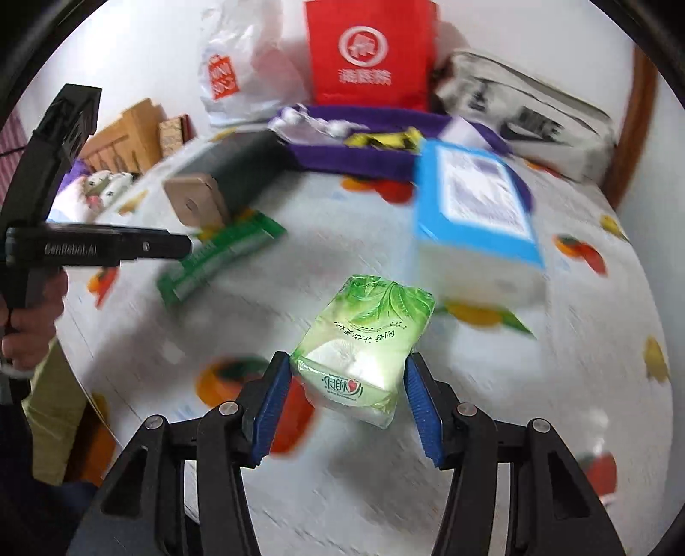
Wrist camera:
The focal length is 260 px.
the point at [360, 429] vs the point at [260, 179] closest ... point at [360, 429]
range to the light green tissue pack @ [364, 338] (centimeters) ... 12
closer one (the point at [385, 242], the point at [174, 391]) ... point at [174, 391]
